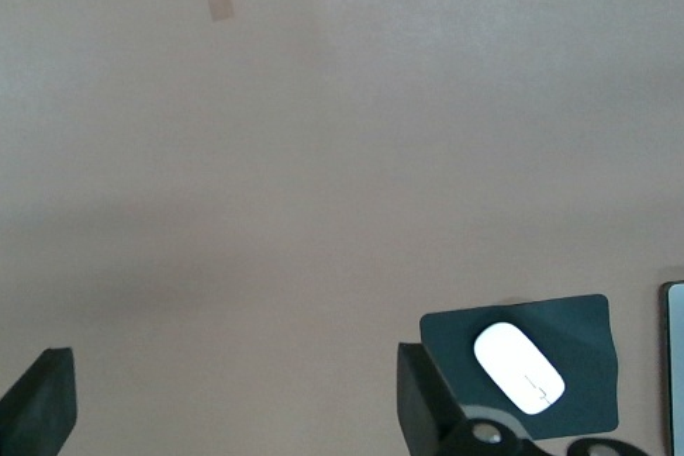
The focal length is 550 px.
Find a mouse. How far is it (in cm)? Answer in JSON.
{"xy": [508, 355], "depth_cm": 58.0}
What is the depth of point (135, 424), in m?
0.61
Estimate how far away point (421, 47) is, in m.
0.56
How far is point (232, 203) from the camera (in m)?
0.58
